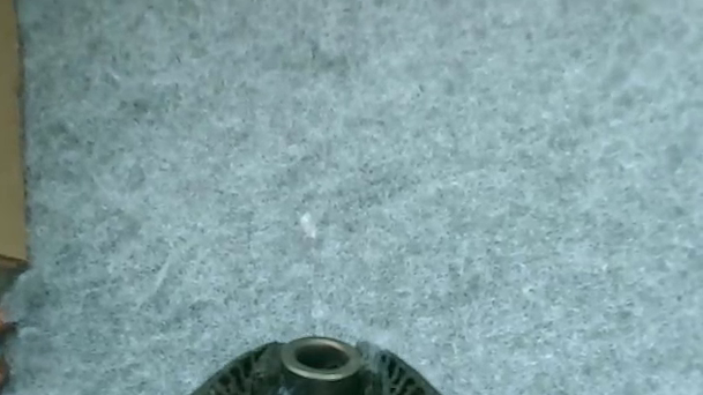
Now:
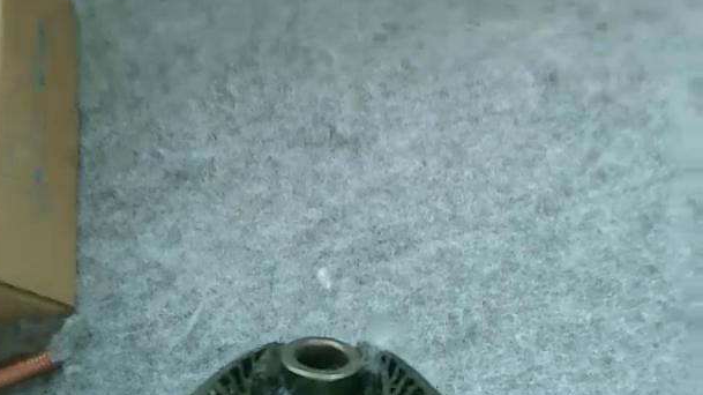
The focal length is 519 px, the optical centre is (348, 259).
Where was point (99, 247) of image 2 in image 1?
[52, 192]
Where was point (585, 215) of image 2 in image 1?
[606, 148]
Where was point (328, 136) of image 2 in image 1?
[310, 56]
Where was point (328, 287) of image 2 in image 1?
[313, 235]
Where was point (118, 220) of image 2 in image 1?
[71, 160]
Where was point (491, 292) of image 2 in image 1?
[496, 239]
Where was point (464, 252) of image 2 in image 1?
[467, 193]
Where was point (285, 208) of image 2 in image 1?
[262, 143]
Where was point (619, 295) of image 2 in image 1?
[641, 239]
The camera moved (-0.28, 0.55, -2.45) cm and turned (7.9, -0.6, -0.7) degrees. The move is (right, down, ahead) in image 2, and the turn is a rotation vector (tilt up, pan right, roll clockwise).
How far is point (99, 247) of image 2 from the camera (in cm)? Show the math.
In image 1: (52, 192)
Lens distortion: small
Corrected for the turn = (52, 192) rotated by (-7.9, 0.6, 0.7) degrees = (62, 261)
Disparity in x = 62 - 99 = -37 px
Pixels from centre = 62 - 348 = -286 px
Depth = (focal length * move right - pixels from centre * move ahead) / disparity = (519 * (-0.28) - (-286) * (-2.45)) / (-37) = (-145.32 - 700.7) / (-37) = -846.02 / (-37) = 22.9 cm
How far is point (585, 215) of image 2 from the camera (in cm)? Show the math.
In image 1: (606, 148)
Lens distortion: small
Corrected for the turn = (606, 148) rotated by (-7.9, 0.6, 0.7) degrees = (609, 224)
Disparity in x = 609 - 585 = 24 px
Pixels from centre = 609 - 348 = 261 px
Depth = (focal length * move right - pixels from centre * move ahead) / disparity = (519 * (-0.28) - 261 * (-2.45)) / 24 = (-145.32 - (-639.45)) / 24 = 494.13 / 24 = 20.6 cm
